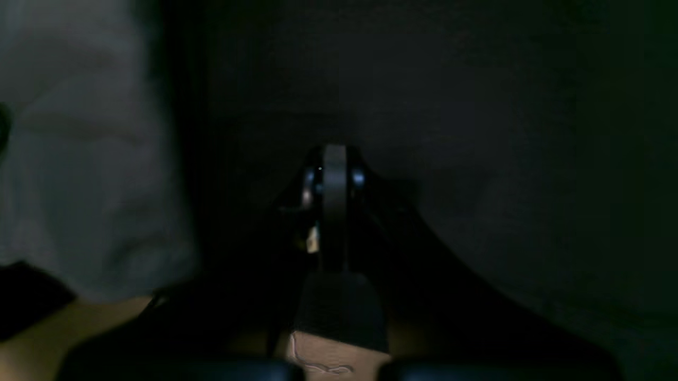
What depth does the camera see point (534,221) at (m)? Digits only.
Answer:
0.131
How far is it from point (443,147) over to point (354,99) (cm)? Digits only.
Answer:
4.5
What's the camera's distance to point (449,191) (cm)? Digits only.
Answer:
13.4
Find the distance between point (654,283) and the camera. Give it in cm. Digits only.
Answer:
12.8
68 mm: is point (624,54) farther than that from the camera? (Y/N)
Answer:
Y
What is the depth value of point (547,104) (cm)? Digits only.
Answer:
11.8
